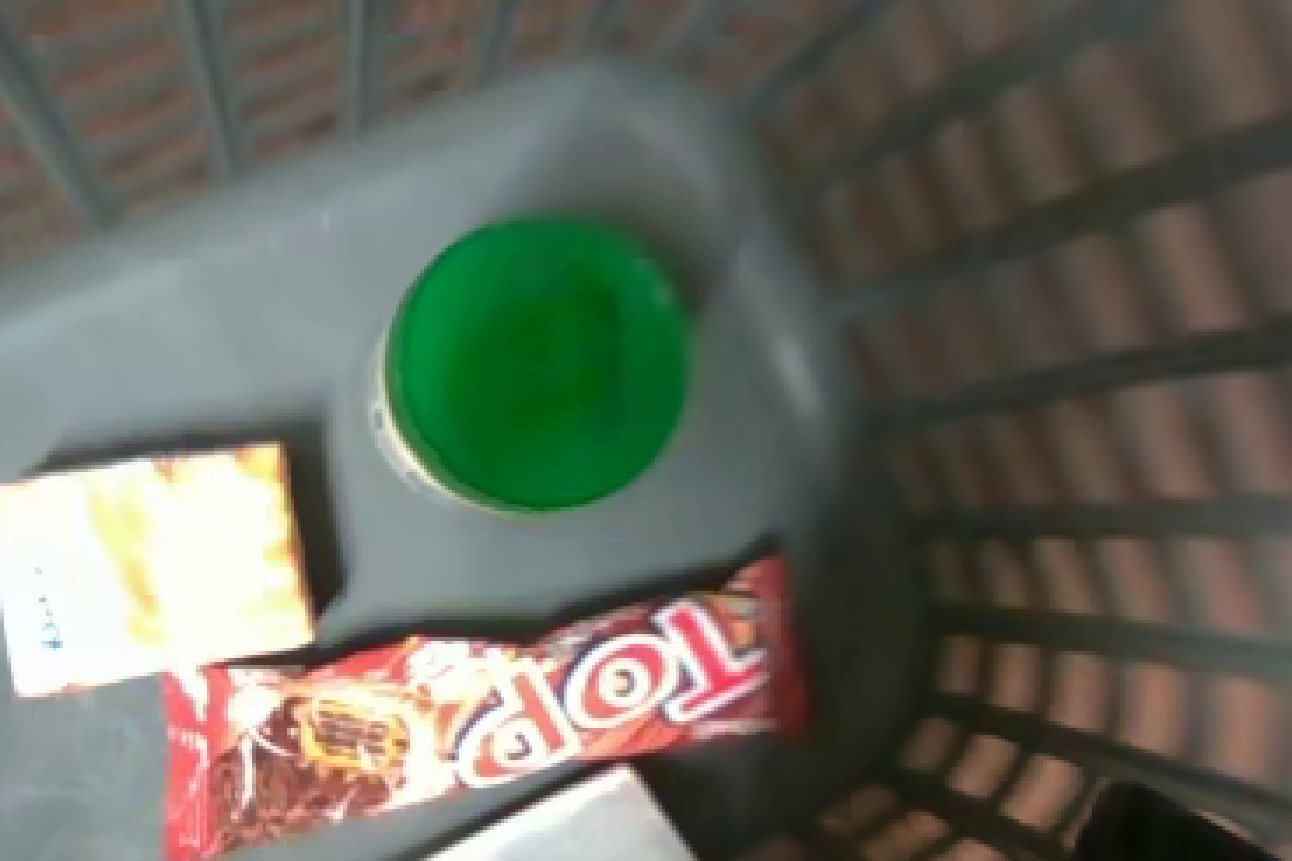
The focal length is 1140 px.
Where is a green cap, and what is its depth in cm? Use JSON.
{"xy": [533, 351], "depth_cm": 24.6}
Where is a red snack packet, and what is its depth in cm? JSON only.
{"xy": [425, 719], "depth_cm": 30.7}
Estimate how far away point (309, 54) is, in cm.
25.9
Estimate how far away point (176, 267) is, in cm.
31.5
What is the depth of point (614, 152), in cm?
34.3
